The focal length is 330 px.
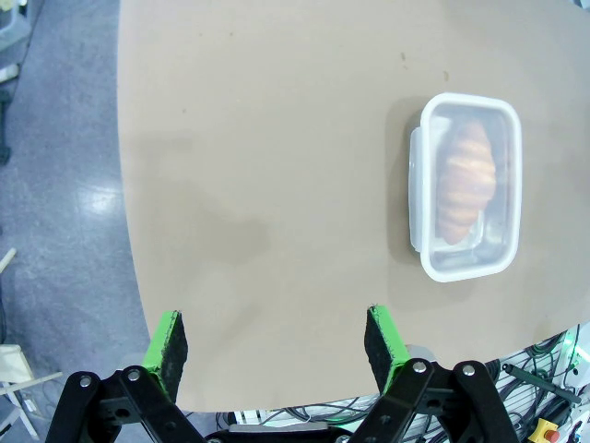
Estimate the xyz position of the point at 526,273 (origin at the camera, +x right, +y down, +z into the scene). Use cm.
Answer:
(34.0, 7.0, 40.6)

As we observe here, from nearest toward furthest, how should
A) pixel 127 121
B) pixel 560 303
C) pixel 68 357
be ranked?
pixel 127 121 < pixel 560 303 < pixel 68 357

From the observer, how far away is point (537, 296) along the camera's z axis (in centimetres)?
41.8

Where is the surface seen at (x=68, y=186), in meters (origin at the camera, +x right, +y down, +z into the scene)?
(-0.903, -0.154, 1.125)

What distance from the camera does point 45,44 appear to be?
98.8cm

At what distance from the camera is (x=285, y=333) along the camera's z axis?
38.2 centimetres

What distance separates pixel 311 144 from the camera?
343 millimetres

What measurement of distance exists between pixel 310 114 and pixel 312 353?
276mm

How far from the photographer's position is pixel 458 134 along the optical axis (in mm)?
347

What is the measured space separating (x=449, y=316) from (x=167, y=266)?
358mm

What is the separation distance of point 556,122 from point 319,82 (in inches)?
14.09

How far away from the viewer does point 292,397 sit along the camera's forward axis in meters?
0.401

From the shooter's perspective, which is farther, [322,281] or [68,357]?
[68,357]

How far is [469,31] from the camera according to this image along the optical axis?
33.2cm

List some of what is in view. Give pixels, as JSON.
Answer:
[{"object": "clear lid", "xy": [471, 185]}]

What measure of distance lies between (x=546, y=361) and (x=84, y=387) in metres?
0.788

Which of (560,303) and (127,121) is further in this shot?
(560,303)

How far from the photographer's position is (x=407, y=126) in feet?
1.148
